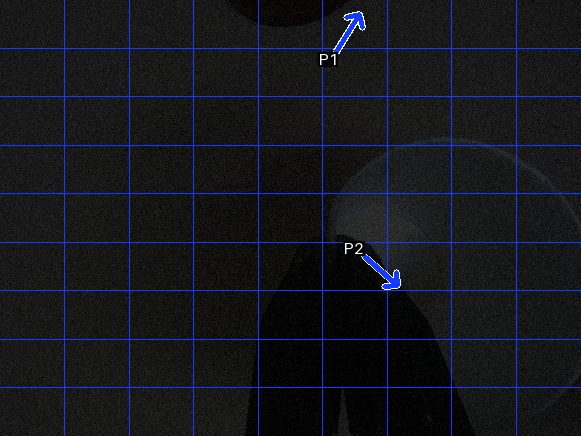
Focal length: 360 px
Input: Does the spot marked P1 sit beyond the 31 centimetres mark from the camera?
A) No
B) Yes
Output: A
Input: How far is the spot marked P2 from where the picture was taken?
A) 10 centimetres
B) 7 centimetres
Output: B
